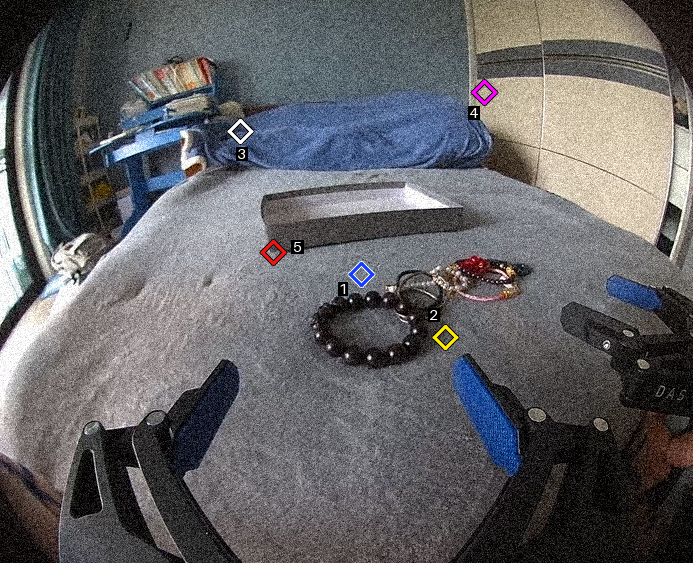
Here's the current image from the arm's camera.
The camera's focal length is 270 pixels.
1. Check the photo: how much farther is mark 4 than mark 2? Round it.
About 50 inches
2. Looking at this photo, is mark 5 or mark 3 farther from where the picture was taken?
Mark 3
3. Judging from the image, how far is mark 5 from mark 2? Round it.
About 9 inches
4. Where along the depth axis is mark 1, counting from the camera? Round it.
About 11 inches
